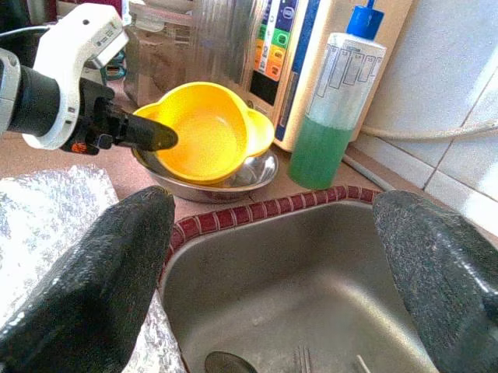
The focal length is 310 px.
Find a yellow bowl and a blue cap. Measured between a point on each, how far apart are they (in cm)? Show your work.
Yellow bowl: at (222, 132), depth: about 34.4 cm
Blue cap: at (366, 19), depth: about 30.7 cm
Difference across the image: about 17.9 cm
Depth difference = 34.4 - 30.7 = 3.7 cm
Total distance = sqrt(difference across the image^2 + depth difference^2) = sqrt(17.9^2 + 3.7^2) = 18.3 cm
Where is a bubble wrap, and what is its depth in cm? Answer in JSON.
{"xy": [49, 207], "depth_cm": 24.2}
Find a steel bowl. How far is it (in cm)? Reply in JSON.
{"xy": [257, 172], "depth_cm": 36.2}
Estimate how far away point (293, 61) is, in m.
0.378
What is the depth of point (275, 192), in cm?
36.4
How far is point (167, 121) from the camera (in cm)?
33.8
